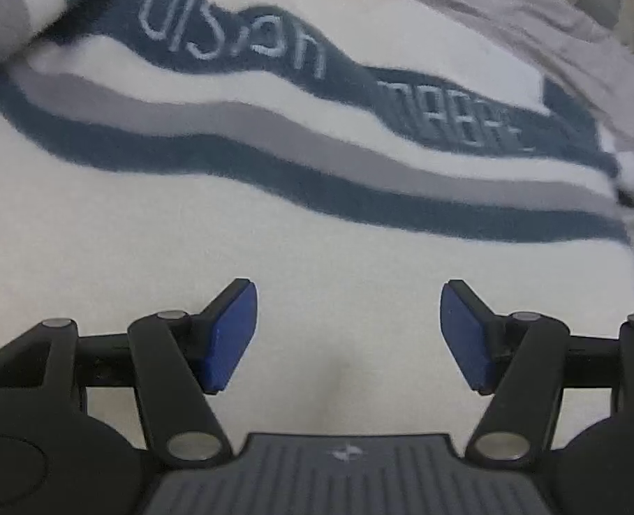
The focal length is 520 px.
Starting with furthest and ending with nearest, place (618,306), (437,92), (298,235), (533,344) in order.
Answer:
(437,92)
(618,306)
(298,235)
(533,344)

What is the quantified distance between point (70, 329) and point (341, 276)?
0.528 feet

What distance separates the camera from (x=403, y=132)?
1.150ft

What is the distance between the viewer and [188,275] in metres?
0.211

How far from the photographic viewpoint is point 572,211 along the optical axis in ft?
1.190

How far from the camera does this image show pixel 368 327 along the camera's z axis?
0.233m

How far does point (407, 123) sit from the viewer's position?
362 mm

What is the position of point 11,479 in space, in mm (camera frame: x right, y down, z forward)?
(-39, 30, 54)

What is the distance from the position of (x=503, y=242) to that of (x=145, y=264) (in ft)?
0.697

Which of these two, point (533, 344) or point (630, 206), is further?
point (630, 206)

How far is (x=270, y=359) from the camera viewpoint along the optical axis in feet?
0.667

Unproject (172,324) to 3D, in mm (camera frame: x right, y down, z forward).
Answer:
(-30, 14, 106)

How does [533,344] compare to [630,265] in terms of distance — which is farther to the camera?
[630,265]

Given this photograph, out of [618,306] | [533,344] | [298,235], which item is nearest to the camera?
[533,344]

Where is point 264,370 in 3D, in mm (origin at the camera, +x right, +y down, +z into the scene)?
(-20, 44, 199)

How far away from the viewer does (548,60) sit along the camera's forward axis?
2.056 ft

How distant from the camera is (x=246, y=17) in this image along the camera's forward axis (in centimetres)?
33.4

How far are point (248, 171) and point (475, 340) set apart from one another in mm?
175

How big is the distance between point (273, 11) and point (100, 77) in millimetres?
144

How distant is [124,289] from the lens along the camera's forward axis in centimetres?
19.5

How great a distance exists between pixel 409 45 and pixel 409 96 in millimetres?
98

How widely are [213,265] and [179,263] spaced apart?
1.4cm

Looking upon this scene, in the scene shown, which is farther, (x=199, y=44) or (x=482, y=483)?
(x=199, y=44)
